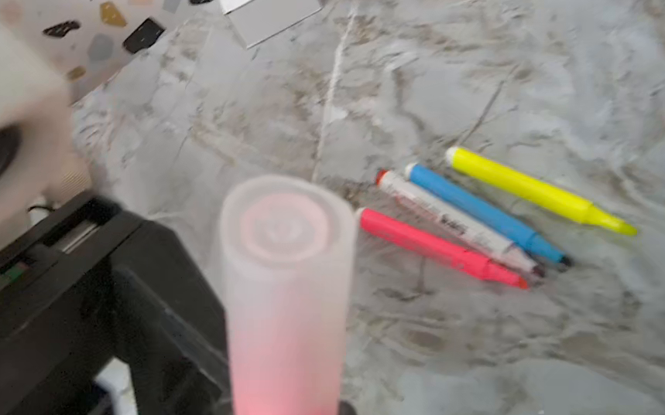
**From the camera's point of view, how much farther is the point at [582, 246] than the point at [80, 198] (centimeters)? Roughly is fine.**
Close to 19 cm.

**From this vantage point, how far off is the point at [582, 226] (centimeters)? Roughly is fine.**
Roughly 36 cm from the viewpoint.

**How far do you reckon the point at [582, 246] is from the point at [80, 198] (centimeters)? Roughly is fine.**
Roughly 31 cm in a straight line.

